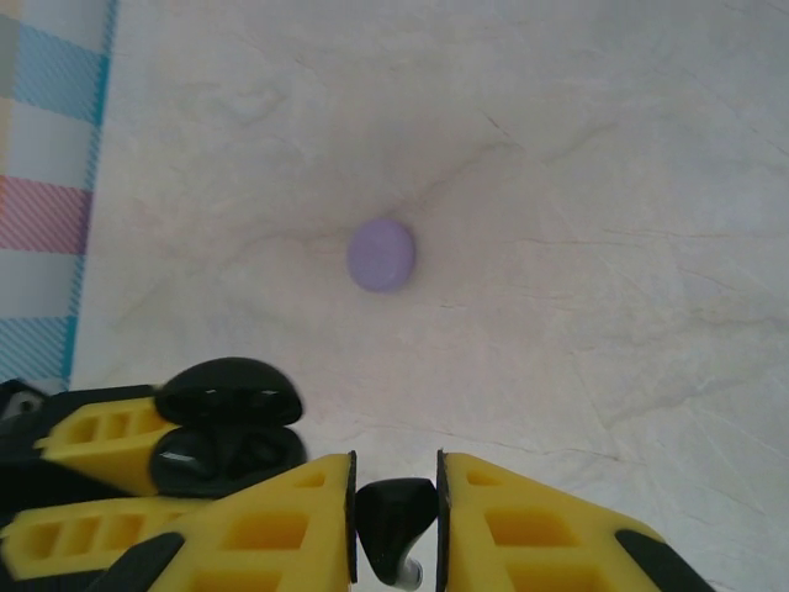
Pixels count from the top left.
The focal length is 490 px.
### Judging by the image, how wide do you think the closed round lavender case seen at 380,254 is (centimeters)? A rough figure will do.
5

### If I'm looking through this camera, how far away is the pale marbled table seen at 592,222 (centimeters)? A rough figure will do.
26

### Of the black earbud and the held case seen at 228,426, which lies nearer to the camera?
black earbud

